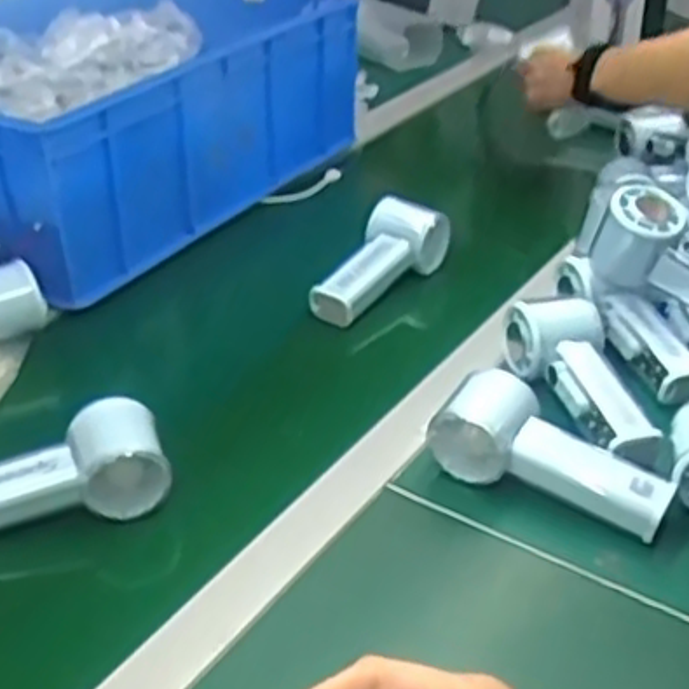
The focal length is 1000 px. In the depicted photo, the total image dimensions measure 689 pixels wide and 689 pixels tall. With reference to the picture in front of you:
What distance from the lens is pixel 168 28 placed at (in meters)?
1.219

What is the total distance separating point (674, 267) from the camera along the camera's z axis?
0.749 metres

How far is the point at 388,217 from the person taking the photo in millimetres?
881

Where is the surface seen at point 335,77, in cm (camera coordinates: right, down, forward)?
(-0.9, -29.1, 109.6)

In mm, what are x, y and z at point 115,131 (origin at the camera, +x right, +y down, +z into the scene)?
(-189, -176, 834)

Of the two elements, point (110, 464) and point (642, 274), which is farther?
point (642, 274)

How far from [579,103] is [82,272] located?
1.671ft

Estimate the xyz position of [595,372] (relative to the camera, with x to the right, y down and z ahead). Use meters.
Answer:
(0.175, 0.020, 0.694)

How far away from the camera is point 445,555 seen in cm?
63.4

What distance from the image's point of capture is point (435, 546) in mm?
637

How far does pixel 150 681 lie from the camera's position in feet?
1.786

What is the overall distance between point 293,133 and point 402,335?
0.261 meters

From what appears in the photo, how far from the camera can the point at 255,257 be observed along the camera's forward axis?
114.3 cm

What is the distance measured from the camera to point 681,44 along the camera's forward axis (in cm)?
87.1

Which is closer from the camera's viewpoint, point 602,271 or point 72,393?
point 602,271

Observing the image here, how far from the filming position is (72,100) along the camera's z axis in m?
1.018

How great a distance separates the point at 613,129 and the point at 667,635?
0.619 m

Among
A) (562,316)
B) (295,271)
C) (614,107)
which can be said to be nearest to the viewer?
(562,316)

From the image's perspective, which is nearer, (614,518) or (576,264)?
(614,518)

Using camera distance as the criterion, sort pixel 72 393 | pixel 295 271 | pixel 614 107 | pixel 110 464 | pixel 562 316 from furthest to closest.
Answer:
pixel 295 271
pixel 614 107
pixel 72 393
pixel 562 316
pixel 110 464

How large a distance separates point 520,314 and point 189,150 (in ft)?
1.209

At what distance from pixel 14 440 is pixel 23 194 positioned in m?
0.202

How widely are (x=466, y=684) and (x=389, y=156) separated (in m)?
1.330
